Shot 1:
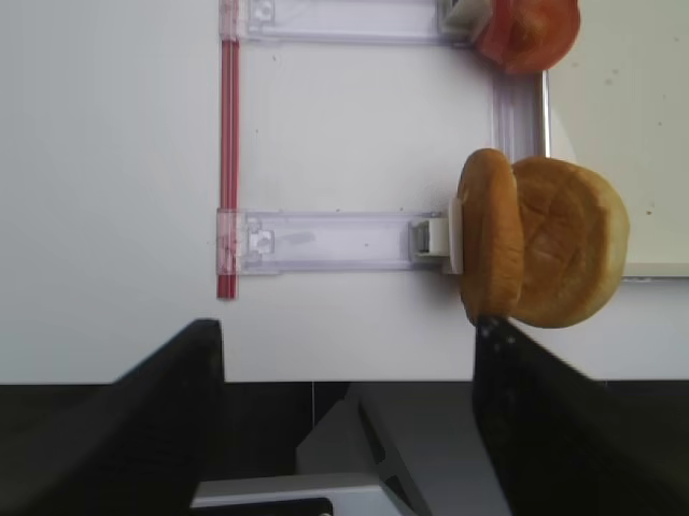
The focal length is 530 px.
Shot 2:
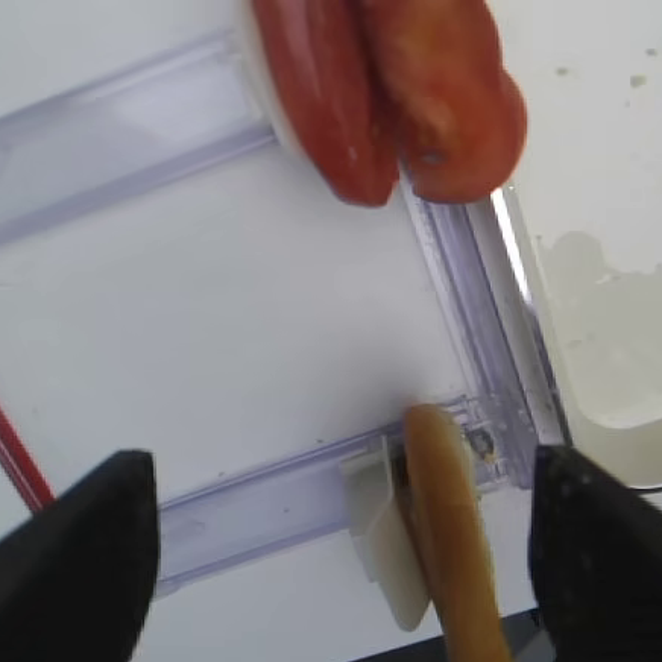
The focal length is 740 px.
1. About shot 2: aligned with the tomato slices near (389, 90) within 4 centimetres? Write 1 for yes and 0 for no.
0
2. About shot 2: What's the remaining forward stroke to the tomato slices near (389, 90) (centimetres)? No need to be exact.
Close to 9 centimetres.
